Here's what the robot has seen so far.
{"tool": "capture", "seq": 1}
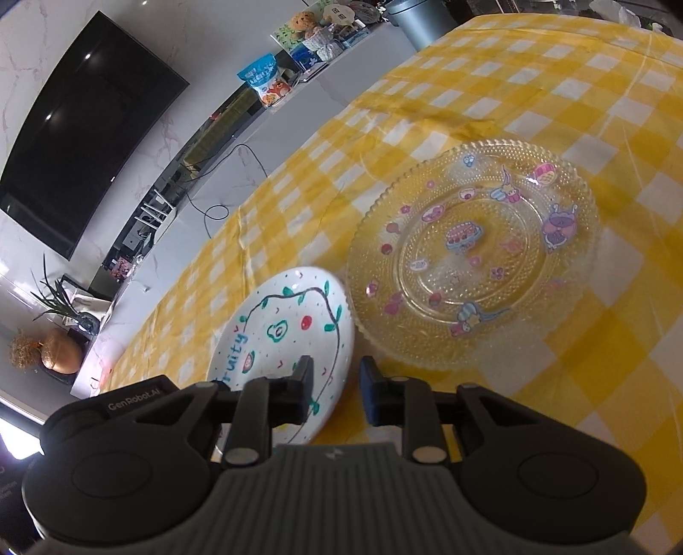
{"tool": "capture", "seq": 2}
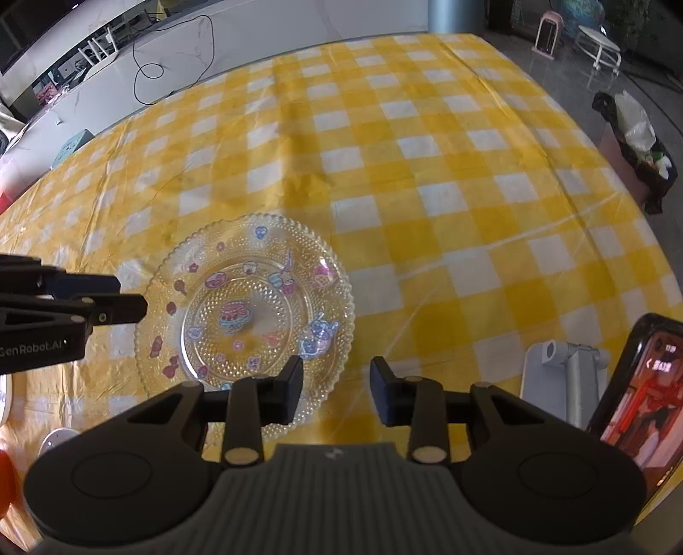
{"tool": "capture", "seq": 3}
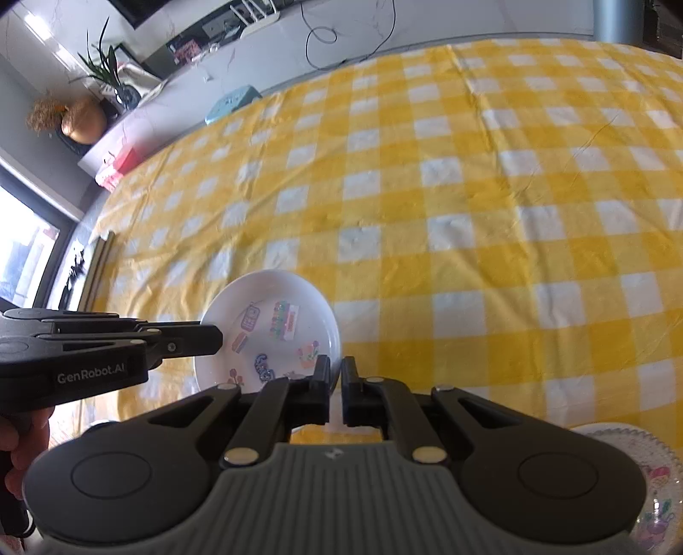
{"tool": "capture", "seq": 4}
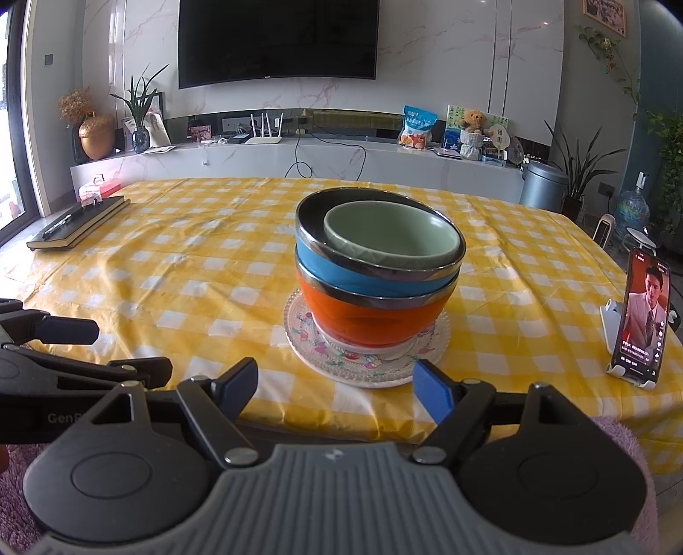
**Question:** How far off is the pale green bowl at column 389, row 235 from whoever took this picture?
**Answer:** 10.3 inches

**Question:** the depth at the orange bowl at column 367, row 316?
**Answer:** 8.2 inches

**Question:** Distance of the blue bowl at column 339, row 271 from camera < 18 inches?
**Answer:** yep

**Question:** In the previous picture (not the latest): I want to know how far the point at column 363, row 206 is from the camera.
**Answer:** 9.3 inches

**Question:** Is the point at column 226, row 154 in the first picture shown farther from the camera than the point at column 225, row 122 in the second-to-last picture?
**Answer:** yep

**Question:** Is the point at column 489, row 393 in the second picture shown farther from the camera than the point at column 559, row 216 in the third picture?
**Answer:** nope

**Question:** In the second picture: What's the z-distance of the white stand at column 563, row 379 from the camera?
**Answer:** 5.6 inches

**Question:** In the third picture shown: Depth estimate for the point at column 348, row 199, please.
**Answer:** 9.7 inches

